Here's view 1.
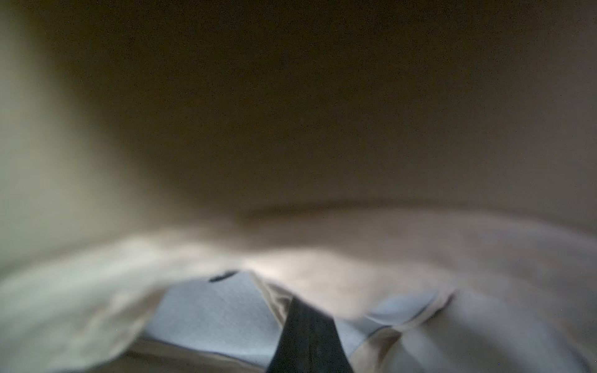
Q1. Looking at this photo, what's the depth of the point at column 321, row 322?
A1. 2.8 in

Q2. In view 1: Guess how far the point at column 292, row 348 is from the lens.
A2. 2.4 in

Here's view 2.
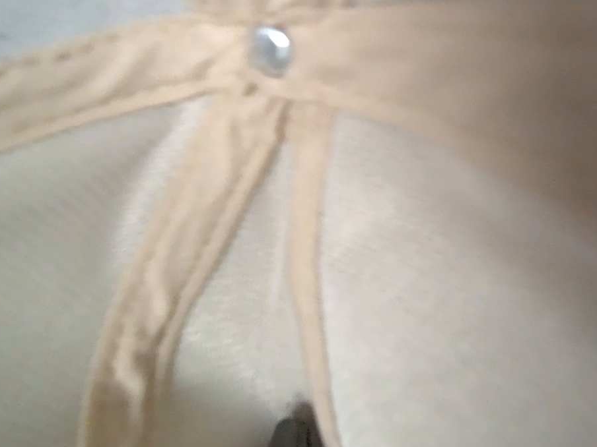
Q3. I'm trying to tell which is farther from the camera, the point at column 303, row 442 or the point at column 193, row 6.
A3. the point at column 303, row 442

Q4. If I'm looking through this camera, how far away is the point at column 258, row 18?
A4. 2.6 in

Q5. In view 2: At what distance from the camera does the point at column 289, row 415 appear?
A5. 4.4 in

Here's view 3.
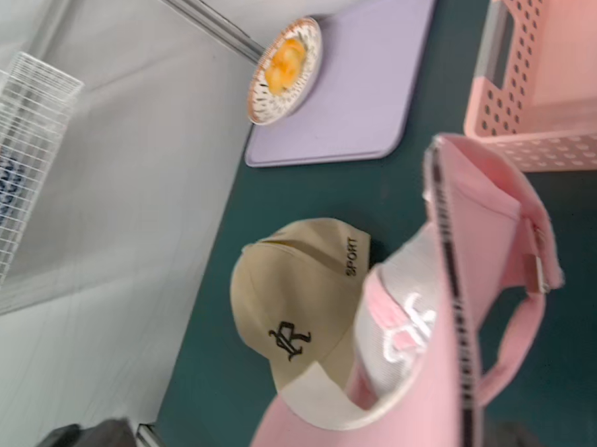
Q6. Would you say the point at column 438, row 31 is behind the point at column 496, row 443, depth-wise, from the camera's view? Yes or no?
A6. yes

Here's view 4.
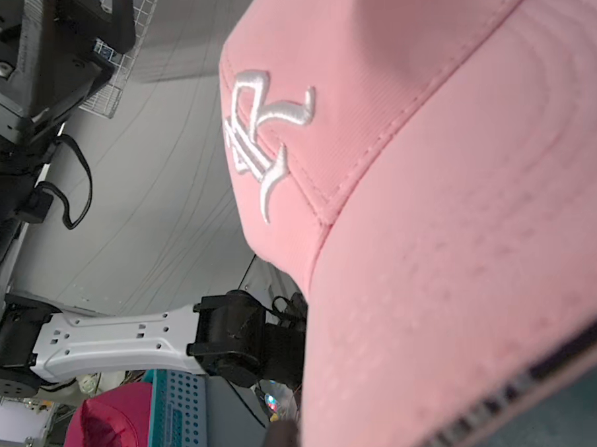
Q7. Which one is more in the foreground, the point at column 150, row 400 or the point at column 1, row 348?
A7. the point at column 1, row 348

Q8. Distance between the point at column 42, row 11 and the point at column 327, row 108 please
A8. 7.2 in

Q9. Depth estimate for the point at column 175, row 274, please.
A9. 33.9 in

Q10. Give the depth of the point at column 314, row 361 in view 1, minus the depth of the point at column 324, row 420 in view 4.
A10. -1.0 in

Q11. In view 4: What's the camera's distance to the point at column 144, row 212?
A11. 30.9 in

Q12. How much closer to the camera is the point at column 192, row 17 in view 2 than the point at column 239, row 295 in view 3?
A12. 18.0 in

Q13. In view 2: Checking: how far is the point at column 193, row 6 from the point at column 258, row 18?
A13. 0.4 in

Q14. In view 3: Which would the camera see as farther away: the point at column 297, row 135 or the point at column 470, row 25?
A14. the point at column 297, row 135

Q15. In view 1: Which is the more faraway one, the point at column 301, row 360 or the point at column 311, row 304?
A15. the point at column 311, row 304

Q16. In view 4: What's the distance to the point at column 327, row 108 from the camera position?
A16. 4.5 in

